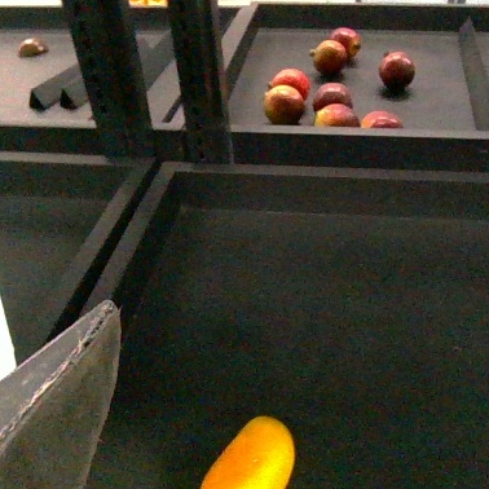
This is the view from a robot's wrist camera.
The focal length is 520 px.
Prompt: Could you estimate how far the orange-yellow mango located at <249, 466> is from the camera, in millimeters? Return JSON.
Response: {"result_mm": 444}

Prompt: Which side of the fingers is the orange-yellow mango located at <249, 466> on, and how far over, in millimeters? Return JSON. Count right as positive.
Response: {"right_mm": -43}

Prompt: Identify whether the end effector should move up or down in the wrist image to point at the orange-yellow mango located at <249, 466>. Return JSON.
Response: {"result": "down"}

